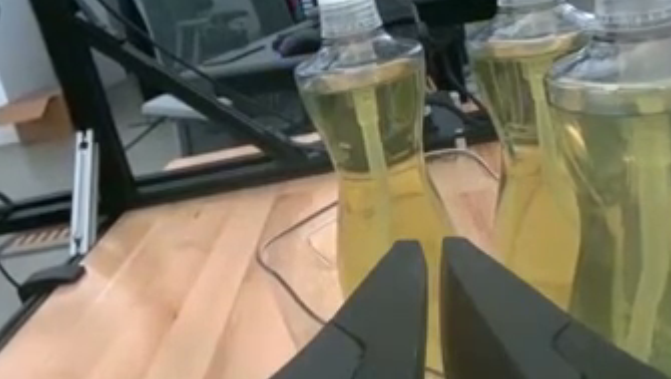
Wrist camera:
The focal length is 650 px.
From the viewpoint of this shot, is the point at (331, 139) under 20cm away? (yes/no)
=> no
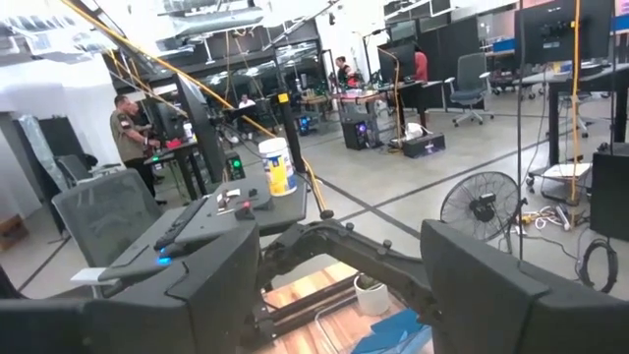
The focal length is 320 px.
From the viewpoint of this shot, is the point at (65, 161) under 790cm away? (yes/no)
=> yes
